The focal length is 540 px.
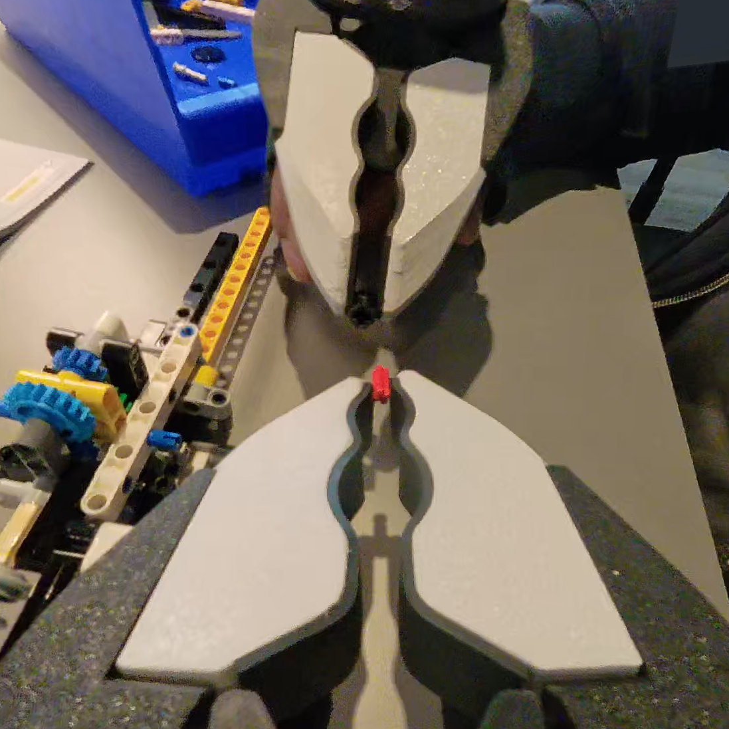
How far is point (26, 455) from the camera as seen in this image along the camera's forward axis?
0.452 feet

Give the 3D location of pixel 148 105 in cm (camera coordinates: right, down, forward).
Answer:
(-10.2, -11.9, 27.7)

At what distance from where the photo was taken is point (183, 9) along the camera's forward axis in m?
0.457

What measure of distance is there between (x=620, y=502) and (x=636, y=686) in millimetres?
154

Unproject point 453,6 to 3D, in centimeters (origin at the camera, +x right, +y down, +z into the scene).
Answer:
(3.0, -11.3, 18.7)

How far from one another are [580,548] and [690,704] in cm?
2.4

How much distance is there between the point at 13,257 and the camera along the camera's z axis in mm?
263

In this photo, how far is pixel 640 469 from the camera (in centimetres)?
20.5

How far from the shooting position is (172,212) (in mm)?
297

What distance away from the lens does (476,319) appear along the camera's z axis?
25.8 cm

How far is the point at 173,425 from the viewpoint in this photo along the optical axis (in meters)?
0.185

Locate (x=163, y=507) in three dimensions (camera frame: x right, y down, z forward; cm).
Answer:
(-3.2, 2.4, 8.6)

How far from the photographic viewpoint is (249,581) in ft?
0.235

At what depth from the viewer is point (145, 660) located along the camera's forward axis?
0.062 meters

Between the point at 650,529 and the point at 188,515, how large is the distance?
0.567 ft
